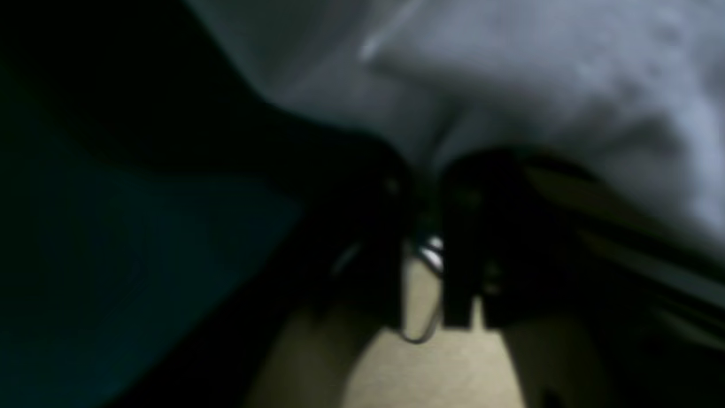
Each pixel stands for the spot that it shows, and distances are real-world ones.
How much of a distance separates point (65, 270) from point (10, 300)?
0.011 m

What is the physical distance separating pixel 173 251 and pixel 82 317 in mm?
22

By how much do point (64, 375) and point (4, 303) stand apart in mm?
19

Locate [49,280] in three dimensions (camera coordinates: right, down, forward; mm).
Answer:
(-61, 15, 107)

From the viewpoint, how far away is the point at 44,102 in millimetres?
99

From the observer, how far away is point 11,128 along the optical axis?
3.89 inches

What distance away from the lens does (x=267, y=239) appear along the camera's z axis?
11.4 cm

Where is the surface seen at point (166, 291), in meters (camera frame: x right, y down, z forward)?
(-0.041, 0.019, 0.112)

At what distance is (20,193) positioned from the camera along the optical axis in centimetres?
10.2

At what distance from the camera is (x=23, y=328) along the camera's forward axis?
0.355ft

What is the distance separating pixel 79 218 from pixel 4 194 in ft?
0.041

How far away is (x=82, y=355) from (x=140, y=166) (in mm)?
42

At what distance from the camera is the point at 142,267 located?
110 millimetres

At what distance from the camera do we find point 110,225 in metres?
0.106

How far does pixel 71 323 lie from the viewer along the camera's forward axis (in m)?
0.110

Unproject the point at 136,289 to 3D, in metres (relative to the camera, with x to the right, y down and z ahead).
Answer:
(-0.047, 0.018, 0.111)

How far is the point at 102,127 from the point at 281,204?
0.119 ft

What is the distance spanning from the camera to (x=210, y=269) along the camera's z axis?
113mm
